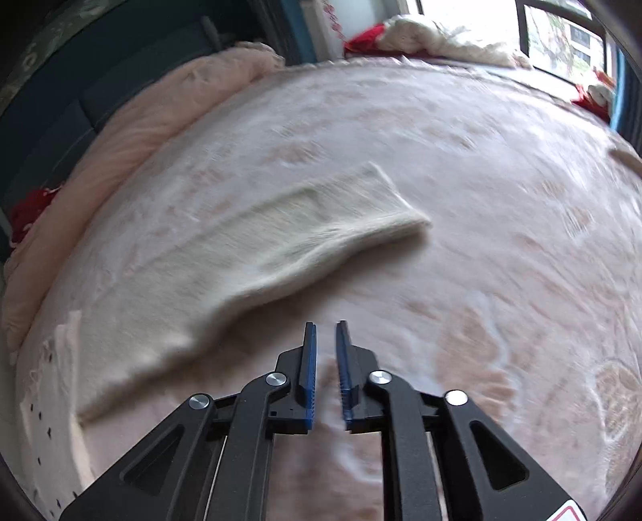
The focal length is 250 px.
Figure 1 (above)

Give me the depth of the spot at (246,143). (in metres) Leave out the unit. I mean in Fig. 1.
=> 0.384
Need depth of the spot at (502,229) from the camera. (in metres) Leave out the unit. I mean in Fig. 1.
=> 0.149
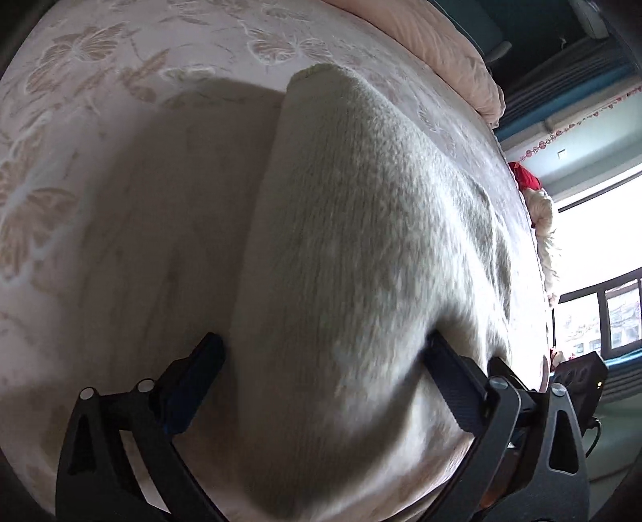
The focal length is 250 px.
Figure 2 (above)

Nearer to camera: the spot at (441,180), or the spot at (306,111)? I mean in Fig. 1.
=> spot at (441,180)
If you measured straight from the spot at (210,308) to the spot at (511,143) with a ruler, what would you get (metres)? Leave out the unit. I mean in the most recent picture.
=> 2.157
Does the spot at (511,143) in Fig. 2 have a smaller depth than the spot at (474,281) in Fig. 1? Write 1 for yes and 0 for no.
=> 0
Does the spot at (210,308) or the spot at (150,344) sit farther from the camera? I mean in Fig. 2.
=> spot at (210,308)
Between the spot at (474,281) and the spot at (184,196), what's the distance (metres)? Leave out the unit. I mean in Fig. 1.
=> 0.387
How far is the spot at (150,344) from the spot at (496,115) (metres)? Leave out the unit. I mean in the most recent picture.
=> 1.664
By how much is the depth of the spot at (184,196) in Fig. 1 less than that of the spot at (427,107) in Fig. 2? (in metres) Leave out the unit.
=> 0.065
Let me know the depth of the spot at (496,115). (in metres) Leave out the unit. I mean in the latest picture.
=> 0.967
